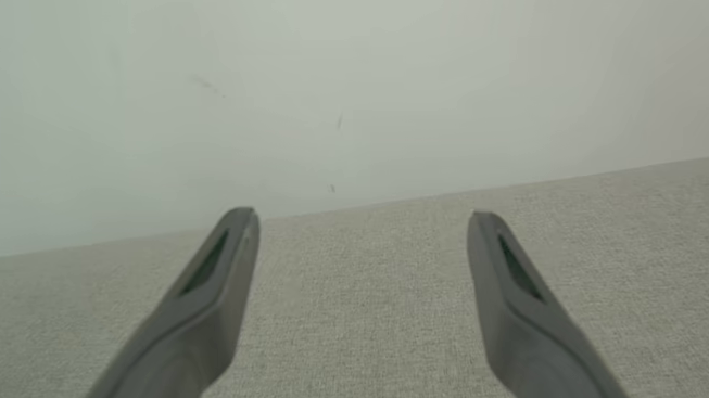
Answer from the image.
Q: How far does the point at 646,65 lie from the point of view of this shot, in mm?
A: About 648 mm from the camera.
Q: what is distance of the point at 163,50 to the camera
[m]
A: I'd estimate 0.685 m.
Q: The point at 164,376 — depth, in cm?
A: It's about 7.7 cm away.
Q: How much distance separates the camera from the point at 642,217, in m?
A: It's about 0.361 m away.
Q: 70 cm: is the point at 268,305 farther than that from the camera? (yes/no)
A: no
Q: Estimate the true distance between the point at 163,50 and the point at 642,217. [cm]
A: About 58.5 cm, straight-line.
